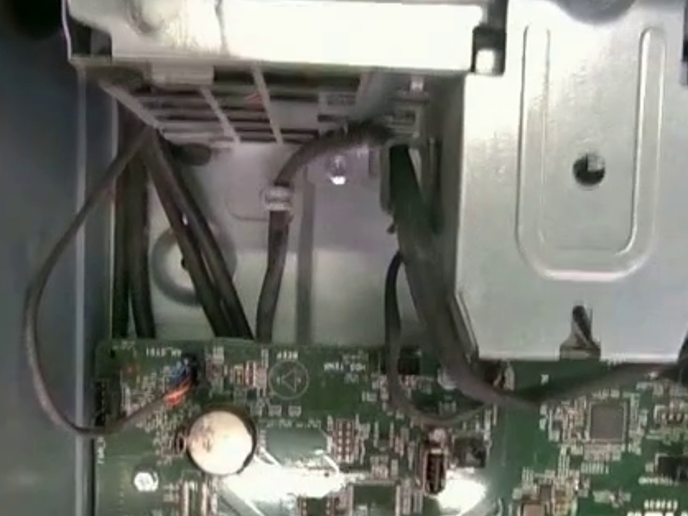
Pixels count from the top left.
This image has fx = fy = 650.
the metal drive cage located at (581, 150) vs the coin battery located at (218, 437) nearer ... the metal drive cage
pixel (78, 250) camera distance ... 19.3 centimeters
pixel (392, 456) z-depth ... 20.5 centimeters
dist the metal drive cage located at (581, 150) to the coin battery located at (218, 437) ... 13.5 centimeters
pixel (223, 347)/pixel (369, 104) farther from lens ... pixel (223, 347)
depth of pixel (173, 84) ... 14.4 centimeters
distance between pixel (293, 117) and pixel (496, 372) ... 9.8 centimeters
